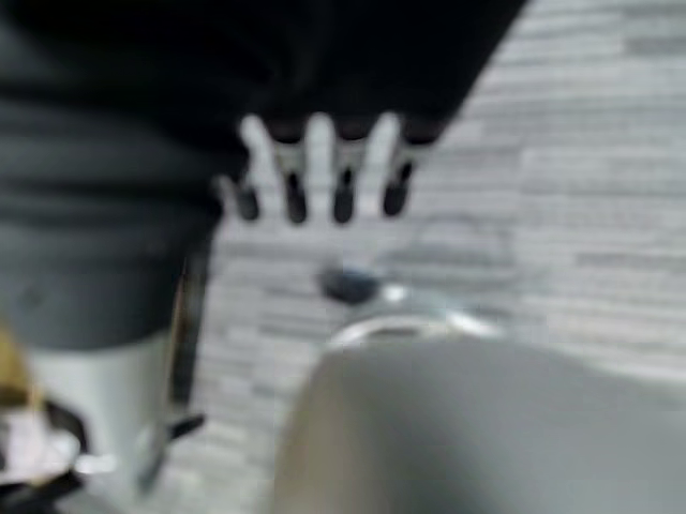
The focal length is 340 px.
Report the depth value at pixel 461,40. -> 2.8in.
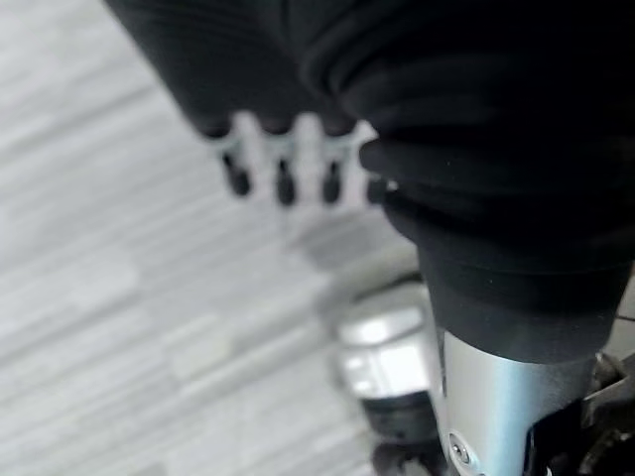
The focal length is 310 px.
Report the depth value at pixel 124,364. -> 19.3in.
